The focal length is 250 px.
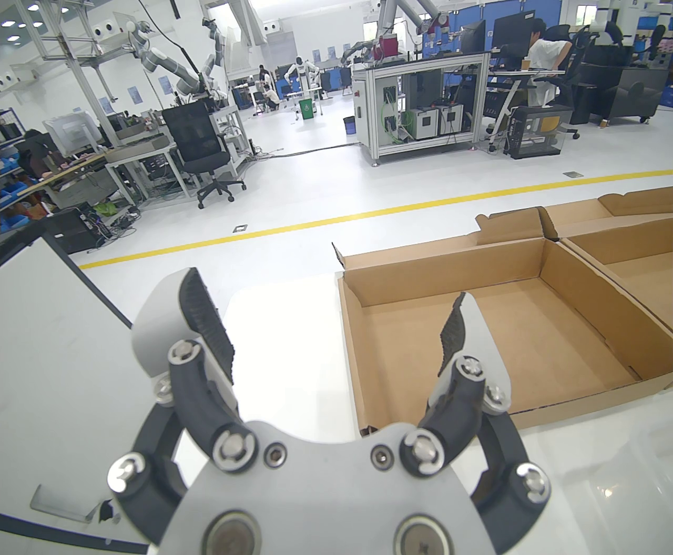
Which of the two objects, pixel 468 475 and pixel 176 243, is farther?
pixel 176 243

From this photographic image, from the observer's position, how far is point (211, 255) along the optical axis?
203.3 centimetres

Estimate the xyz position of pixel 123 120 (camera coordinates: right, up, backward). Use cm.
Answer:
(-286.4, 225.3, -330.5)

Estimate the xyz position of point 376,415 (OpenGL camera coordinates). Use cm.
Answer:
(4.6, -12.8, -23.5)

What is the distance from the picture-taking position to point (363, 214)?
2.118m

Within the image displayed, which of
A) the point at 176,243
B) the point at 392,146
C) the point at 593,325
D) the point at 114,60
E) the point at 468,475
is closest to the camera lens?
the point at 468,475

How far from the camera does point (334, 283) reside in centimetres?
47.7

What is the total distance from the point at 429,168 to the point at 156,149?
307.4cm

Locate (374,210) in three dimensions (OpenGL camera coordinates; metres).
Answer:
(0.400, 0.599, -2.143)

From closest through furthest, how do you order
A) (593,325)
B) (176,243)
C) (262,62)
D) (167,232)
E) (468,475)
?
(468,475)
(593,325)
(176,243)
(167,232)
(262,62)

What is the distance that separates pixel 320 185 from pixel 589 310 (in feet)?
8.797

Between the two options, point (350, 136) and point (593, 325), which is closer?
point (593, 325)

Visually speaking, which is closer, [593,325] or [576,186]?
[593,325]

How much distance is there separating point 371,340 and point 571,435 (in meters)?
0.230

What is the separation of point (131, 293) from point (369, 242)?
71.97 inches

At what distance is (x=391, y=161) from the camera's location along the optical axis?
287.8 centimetres

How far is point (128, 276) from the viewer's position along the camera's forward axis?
202.3cm

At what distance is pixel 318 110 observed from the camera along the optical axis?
18.002 ft

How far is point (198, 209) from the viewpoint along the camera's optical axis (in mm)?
2847

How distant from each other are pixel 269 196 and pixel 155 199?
6.285ft

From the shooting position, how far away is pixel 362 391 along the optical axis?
0.763 feet

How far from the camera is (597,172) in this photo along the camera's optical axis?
81.72 inches

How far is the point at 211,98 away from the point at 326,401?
3.797 m
